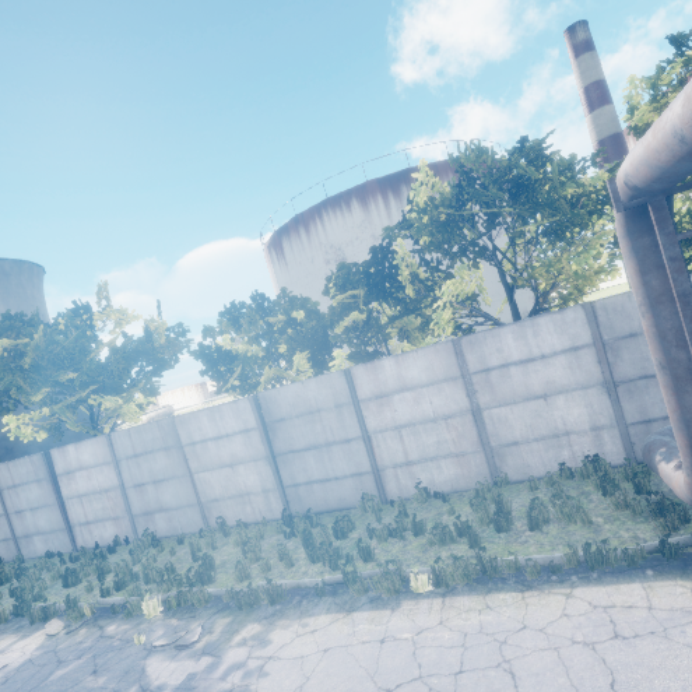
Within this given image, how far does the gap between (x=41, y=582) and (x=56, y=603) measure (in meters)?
2.08

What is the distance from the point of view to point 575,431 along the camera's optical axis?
10.3 metres

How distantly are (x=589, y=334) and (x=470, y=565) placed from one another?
5811 mm

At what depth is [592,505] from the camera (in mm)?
8669

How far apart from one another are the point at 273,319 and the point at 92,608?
12118mm

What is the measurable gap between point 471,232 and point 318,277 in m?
68.1

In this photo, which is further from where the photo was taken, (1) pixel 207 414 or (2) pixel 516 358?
(1) pixel 207 414

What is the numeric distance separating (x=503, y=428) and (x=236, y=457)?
24.4 ft

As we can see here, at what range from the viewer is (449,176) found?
247 ft

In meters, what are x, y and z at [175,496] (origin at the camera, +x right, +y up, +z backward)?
(-5.41, -4.80, -13.90)

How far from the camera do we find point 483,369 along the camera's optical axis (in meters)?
10.8

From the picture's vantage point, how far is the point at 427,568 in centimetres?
770

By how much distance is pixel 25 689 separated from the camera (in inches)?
295

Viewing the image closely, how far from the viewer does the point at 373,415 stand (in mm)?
11724

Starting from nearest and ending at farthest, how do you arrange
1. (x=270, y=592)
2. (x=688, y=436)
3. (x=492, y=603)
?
(x=688, y=436) < (x=492, y=603) < (x=270, y=592)

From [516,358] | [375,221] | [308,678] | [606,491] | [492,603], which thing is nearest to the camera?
[308,678]

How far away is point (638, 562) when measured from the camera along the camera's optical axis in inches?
254

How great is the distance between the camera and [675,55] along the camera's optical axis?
532 inches

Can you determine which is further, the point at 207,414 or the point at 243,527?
the point at 207,414

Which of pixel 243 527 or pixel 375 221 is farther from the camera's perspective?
pixel 375 221

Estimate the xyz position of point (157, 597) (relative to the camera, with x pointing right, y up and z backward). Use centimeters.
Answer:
(-414, -552, -953)

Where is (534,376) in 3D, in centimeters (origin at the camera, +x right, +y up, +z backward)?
(436, -73, -1048)

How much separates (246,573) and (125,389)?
12.1m
